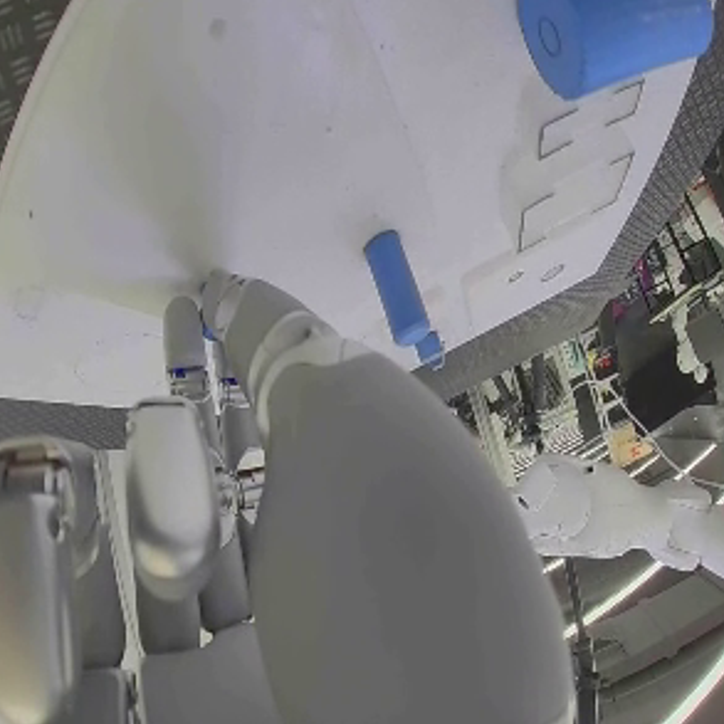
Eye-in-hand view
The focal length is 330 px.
Question: For this image, is the spot at pixel (x=527, y=208) less than 10 inches away from the camera? (Y/N)
Answer: Y

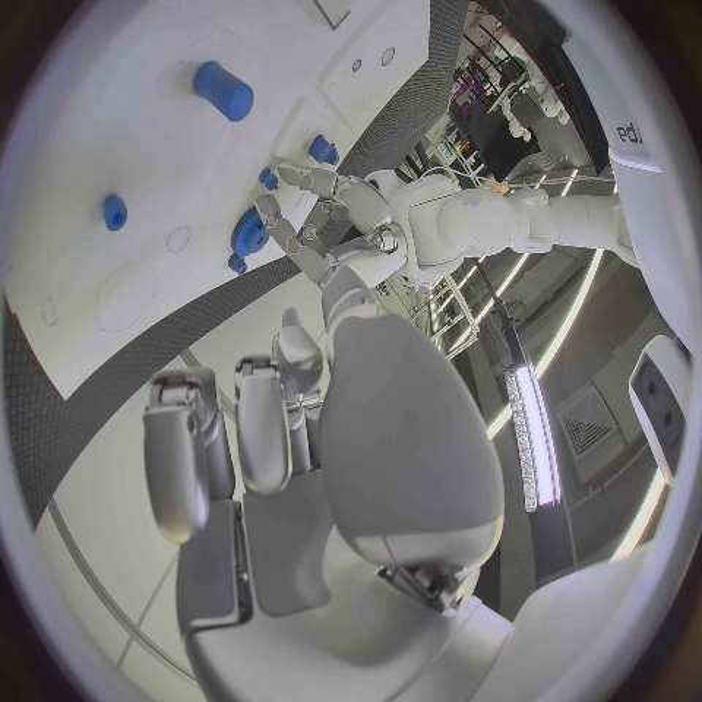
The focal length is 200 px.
Question: For this image, is the spot at pixel (x=282, y=141) less than 4 inches away from the camera? (Y/N)
Answer: N

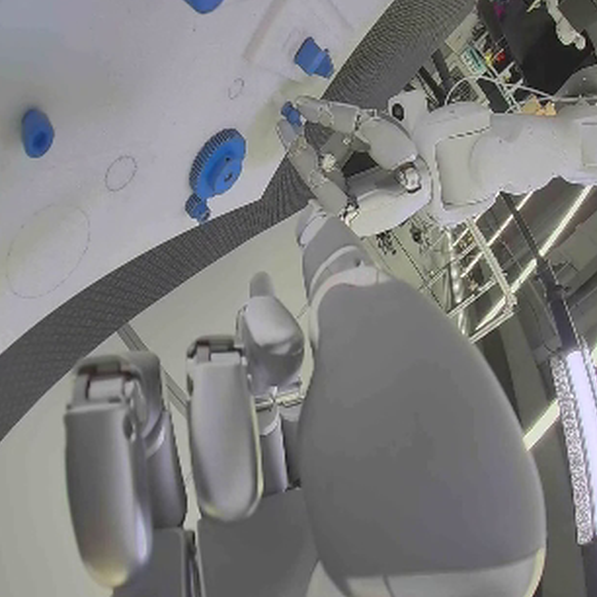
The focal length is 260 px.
Question: For this image, is the spot at pixel (x=258, y=194) less than 6.7 inches away from the camera? (Y/N)
Answer: N

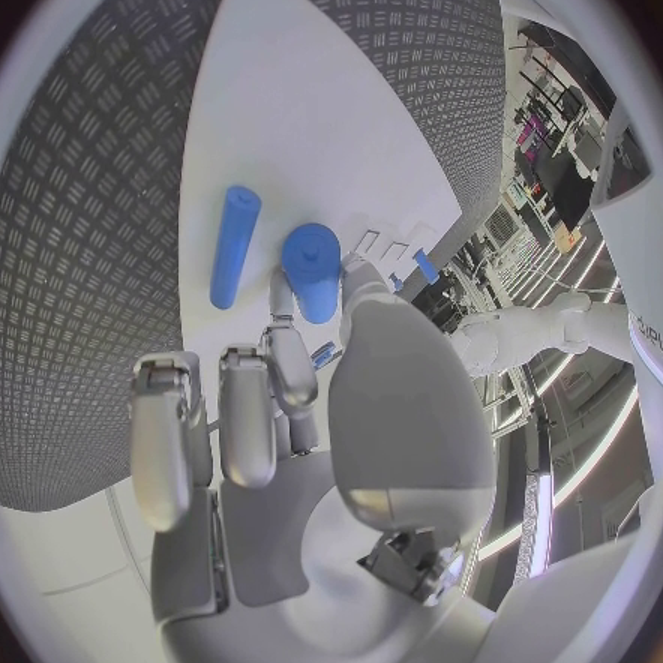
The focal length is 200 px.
Question: For this image, is the spot at pixel (x=318, y=114) less than 1.8 inches away from the camera? (Y/N)
Answer: N

